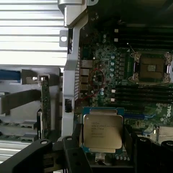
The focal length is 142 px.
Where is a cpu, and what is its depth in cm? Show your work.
Position in the image: (102, 131)
Edges: (101, 150), (103, 107)
Apparent size = √((103 − 101)² + (150 − 107)²) = 43 px
Real size ≈ 4.2 cm
Depth = focal length × real size ÷ apparent size = 142 × 4.2 ÷ 43 = 13.9 cm
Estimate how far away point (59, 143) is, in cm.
10.5
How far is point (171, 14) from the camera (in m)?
0.26
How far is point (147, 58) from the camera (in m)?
0.33
